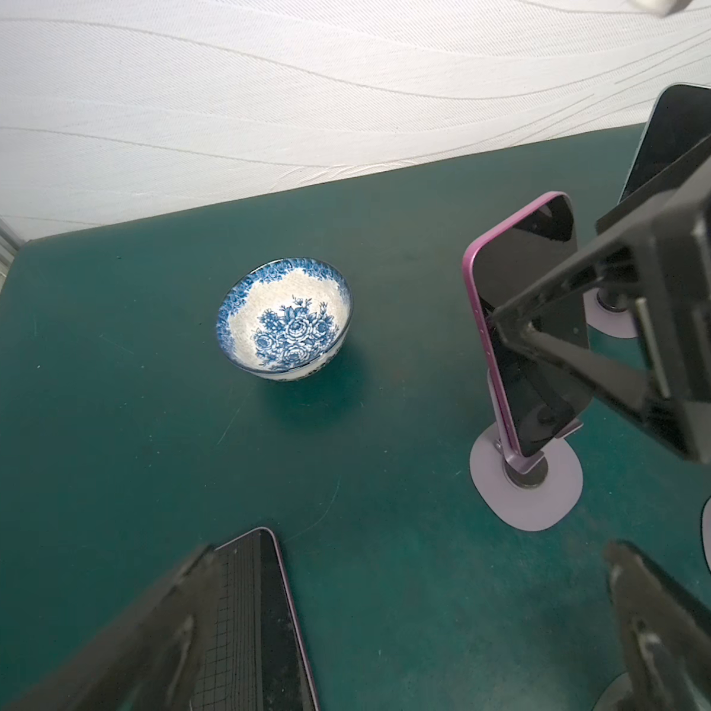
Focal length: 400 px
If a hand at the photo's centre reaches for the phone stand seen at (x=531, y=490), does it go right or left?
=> right
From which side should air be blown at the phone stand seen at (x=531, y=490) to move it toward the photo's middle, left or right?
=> right
